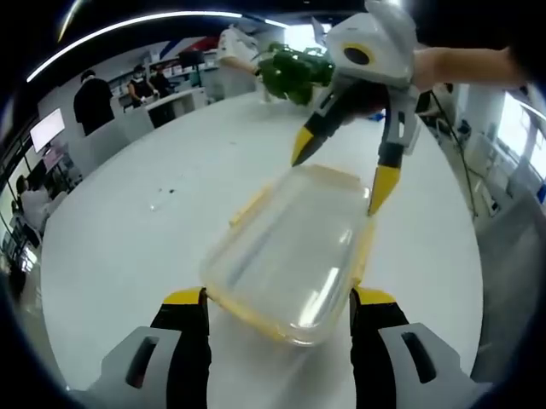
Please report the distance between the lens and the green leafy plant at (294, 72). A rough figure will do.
Approx. 19 inches
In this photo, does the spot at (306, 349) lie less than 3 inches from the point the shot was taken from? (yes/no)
No
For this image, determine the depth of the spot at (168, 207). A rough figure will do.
Approx. 11 inches
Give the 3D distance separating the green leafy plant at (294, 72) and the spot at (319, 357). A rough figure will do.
Approx. 27 inches
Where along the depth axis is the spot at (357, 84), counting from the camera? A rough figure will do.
Approx. 6 inches
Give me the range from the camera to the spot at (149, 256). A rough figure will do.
Approx. 8 inches
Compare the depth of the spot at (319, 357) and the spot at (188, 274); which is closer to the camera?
The spot at (319, 357)
